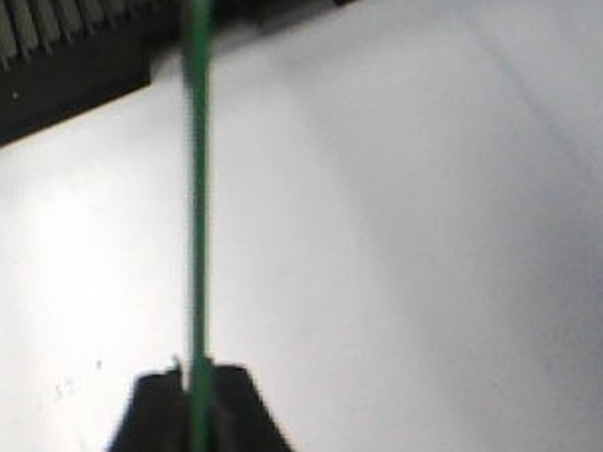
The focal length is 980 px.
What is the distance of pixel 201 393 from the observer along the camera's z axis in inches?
4.17

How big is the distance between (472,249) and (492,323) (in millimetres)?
28

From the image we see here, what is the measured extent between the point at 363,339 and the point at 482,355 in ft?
0.124

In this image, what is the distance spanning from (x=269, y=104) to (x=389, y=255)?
83mm

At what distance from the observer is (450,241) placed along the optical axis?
13.74 inches

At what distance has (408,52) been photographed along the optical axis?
0.394m

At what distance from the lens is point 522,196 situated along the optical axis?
1.162 ft

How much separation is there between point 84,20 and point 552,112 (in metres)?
0.182

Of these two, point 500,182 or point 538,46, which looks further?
point 538,46

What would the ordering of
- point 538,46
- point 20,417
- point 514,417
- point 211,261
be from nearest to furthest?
point 514,417 → point 20,417 → point 211,261 → point 538,46

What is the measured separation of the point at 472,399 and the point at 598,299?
52 millimetres

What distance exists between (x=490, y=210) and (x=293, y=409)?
98 millimetres

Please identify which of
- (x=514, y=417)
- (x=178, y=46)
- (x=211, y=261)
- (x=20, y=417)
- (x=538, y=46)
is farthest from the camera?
(x=178, y=46)

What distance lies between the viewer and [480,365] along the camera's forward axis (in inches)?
12.82

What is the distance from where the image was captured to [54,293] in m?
0.360

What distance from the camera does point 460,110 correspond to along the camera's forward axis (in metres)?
0.376

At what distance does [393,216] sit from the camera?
1.171 ft

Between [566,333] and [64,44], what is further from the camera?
[64,44]

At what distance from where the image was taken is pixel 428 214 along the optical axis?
0.356 meters

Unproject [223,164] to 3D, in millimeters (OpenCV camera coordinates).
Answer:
(-30, -24, 379)

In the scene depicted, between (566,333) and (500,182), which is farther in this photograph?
(500,182)

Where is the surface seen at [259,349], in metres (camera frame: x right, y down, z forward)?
(-0.014, 0.042, 0.338)

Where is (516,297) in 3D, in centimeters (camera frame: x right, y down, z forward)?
(7.0, 2.3, 33.6)
